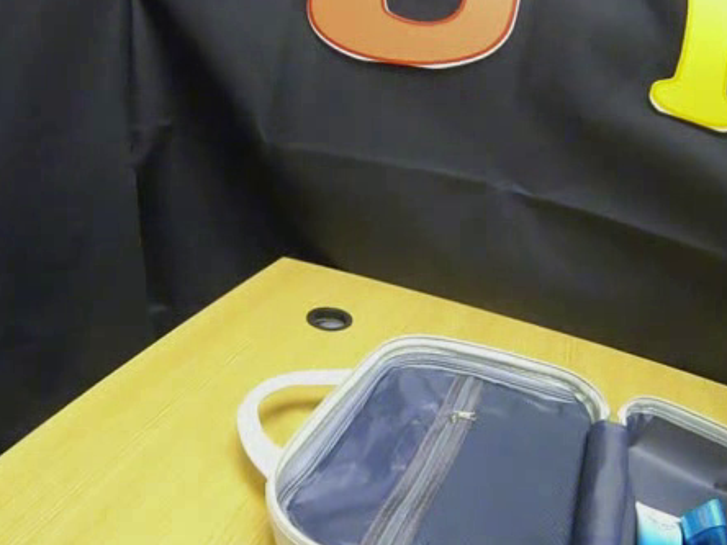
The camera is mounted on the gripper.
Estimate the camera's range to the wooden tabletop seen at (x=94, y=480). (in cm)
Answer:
31.8 cm
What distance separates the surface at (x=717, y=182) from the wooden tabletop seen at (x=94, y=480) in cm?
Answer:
70.7 cm
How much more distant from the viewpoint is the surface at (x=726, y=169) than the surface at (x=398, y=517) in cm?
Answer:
22.0 cm
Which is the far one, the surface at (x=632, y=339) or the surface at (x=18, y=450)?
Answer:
the surface at (x=632, y=339)
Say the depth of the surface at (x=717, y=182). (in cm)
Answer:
50.7 cm
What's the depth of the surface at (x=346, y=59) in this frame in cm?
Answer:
62.6 cm
